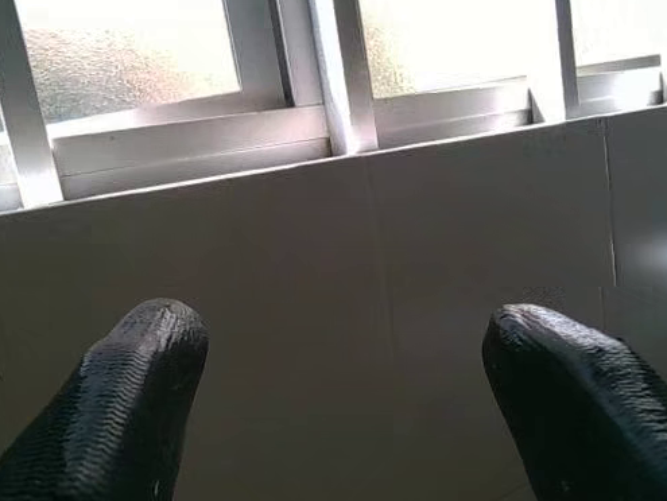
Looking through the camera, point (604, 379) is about 71mm away.
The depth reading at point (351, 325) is 318mm.
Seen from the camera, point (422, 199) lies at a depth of 335mm.
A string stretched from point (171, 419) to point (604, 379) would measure 59mm.
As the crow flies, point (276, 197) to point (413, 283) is 102mm.
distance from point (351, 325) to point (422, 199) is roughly 87mm
